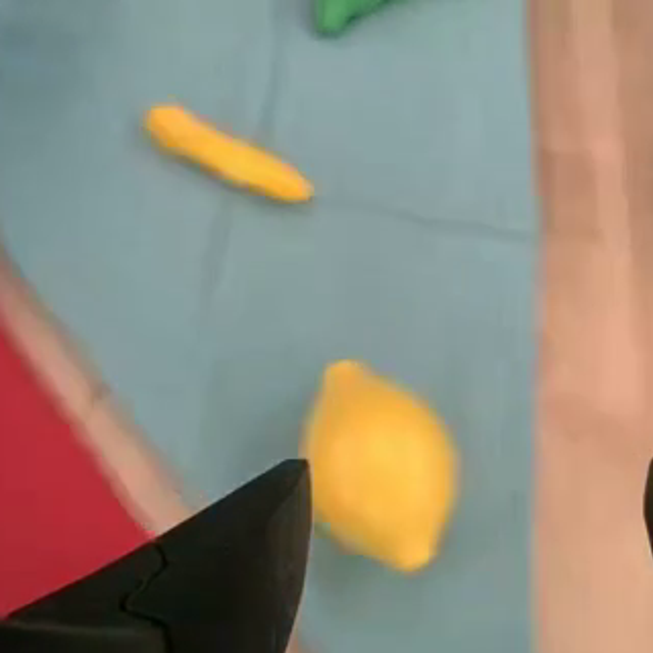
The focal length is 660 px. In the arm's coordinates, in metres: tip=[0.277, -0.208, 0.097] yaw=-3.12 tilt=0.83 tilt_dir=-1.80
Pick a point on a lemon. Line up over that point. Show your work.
Lemon: pixel (380, 464)
Where the gripper would land: (367, 567)
Offset right in the picture ≈ 0.001 m
Offset up in the picture ≈ 0.024 m
Picture right, in the arm's axes = (cos(yaw), sin(yaw)) = (cos(-3.12), sin(-3.12)) = (-1.000, -0.022)
Picture up, in the arm's axes = (-sin(yaw), cos(yaw)) = (0.022, -1.000)
Move = offset right × picture right + offset up × picture up = 0.001 × (-1.000, -0.022) + 0.024 × (0.022, -1.000) = (0.000, -0.024) m
Goal = tip + move = (0.277, -0.208) + (0.000, -0.024) = (0.277, -0.232) m
Distance to move = √(0.000² + (-0.024)²) = 0.024 m
Already lined up (within 0.02 m)? 0.024 ≥ 0.02, so no
